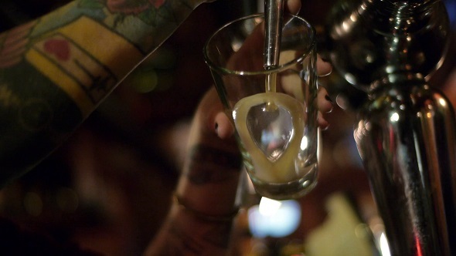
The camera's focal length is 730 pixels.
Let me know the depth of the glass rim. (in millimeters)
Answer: 544 millimetres
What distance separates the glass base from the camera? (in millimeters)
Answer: 603 millimetres
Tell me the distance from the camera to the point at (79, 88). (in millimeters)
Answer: 634 millimetres
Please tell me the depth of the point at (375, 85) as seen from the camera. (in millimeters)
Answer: 607 millimetres
